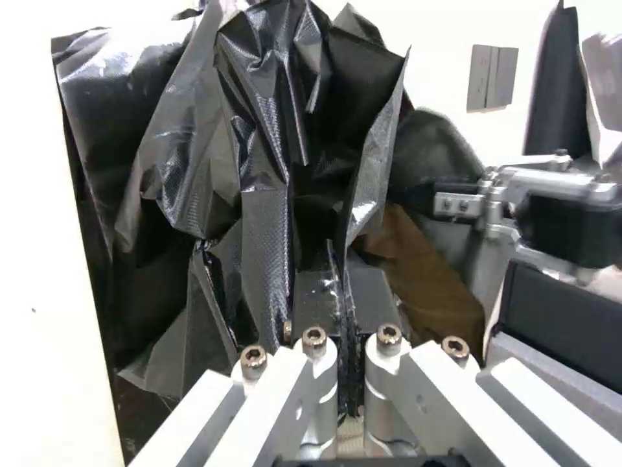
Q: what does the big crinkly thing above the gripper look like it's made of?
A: thin, shiny plastic
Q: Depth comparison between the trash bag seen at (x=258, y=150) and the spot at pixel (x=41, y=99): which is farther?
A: The spot at pixel (x=41, y=99).
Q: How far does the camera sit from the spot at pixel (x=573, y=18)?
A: ~72 centimetres.
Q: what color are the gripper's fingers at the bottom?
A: white and silver
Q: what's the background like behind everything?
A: it's a bright, mostly plain white background with a small grey panel near the top right.
